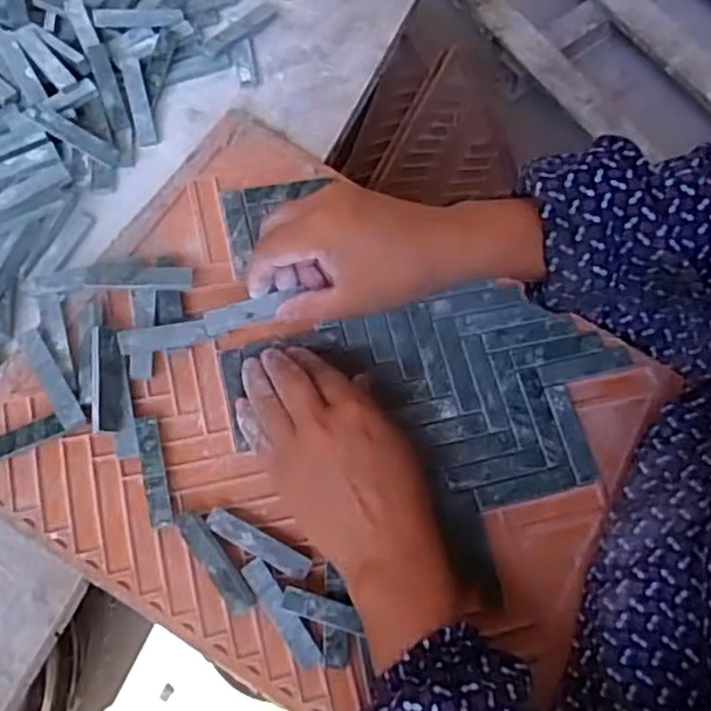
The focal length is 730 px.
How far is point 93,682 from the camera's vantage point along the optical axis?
0.78 metres

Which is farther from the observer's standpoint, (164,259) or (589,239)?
(164,259)

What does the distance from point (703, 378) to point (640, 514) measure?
12.3 cm

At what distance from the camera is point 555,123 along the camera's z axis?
105.7cm

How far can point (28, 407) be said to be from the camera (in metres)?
0.42

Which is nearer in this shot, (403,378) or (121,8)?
(403,378)

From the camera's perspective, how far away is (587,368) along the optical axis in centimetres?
47.5

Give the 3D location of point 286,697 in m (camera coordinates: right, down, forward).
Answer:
(-0.037, 0.182, 0.393)

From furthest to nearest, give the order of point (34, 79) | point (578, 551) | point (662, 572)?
point (34, 79) > point (578, 551) > point (662, 572)

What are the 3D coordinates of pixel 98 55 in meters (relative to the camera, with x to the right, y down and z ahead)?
(-0.178, -0.208, 0.500)

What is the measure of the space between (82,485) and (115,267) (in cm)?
12.9

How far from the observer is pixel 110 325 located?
439 mm

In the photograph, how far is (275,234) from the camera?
1.288 feet

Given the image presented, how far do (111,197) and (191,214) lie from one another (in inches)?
2.28

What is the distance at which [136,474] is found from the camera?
0.42 metres

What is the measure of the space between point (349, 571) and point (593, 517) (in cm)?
16.5

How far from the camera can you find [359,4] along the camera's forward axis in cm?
55.1

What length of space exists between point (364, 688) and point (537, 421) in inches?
7.32

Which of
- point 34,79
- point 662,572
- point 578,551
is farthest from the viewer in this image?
point 34,79

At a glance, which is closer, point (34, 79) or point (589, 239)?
point (589, 239)

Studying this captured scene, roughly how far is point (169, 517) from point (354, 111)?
1.006 feet

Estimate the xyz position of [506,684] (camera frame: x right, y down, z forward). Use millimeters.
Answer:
(68, 147, 333)

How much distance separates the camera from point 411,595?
353 mm
